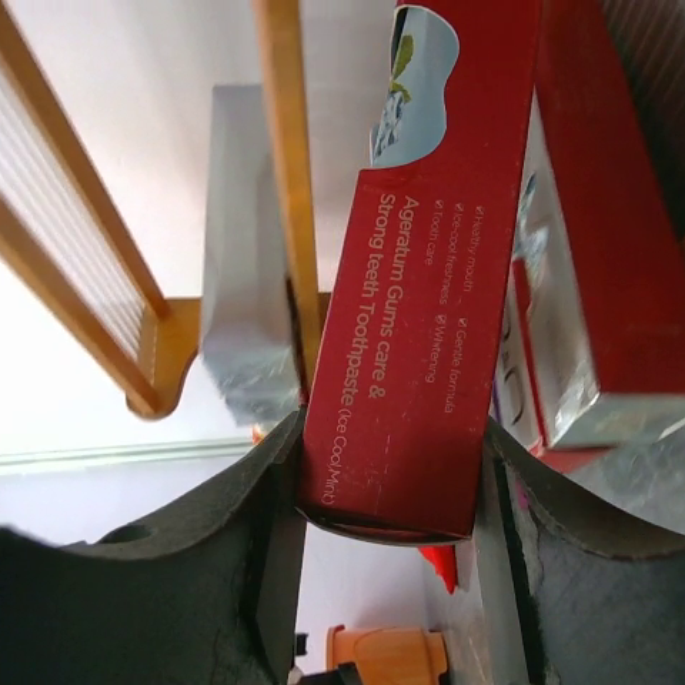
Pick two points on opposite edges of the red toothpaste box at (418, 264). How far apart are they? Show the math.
True size ≈ 3.8 cm
Endpoints: (343, 254), (505, 277)
Size in pixels = √((505 − 343)² + (277 − 254)²) = 164 px
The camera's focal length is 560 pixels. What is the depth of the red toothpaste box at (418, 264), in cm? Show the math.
Depth = focal length × true size / size in pixels = 560 × 3.8 / 164 = 13.0 cm
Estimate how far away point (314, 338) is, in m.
0.273
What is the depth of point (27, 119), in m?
0.282
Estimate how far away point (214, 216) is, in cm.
25.7
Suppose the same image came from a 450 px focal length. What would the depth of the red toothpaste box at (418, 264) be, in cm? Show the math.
Depth = focal length × true size / size in pixels = 450 × 3.8 / 164 = 10.4 cm
